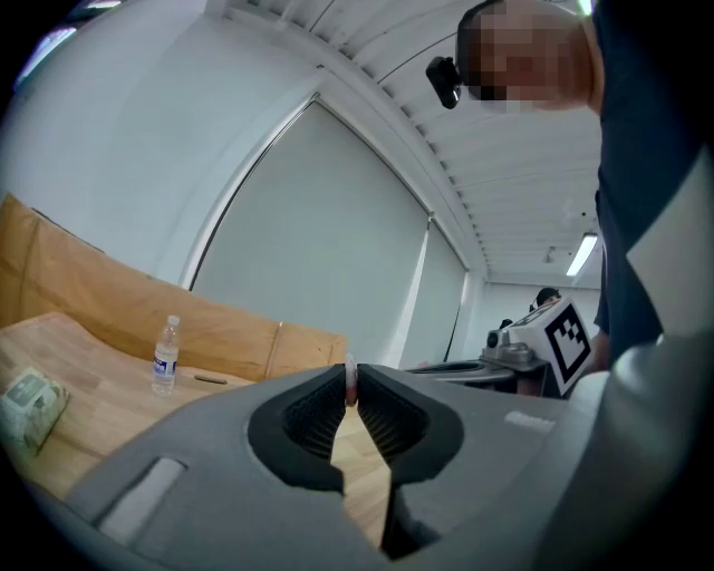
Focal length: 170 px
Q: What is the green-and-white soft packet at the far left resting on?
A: The packet is resting on a light wood-look surface.
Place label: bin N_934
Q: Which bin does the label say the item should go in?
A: The item should go in bin N_934.
Q: Compute the depth of the spot at pixel (349, 384) in camera coordinates.
A: approximately 0.10 meters
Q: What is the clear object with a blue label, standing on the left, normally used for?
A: Holding drinking water
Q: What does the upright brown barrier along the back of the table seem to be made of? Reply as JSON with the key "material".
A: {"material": "cardboard"}
Q: How far into the scene is point (375, 282), counting from the camera?
A: approximately 1.42 meters
